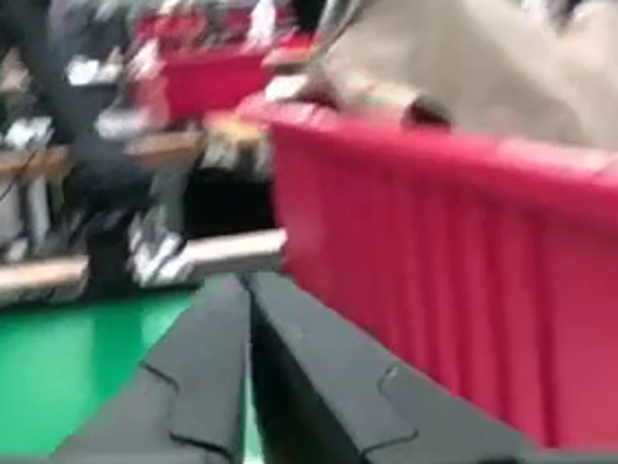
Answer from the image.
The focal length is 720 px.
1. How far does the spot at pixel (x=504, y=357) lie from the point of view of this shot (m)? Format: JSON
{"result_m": 0.337}
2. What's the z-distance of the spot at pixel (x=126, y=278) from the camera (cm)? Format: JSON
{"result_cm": 77.2}
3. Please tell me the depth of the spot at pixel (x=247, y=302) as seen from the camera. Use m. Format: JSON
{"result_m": 0.093}
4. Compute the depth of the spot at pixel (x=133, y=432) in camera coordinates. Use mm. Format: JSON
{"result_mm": 60}
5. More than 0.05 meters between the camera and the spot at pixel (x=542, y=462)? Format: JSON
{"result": false}
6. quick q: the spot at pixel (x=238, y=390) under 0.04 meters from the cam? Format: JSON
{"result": false}
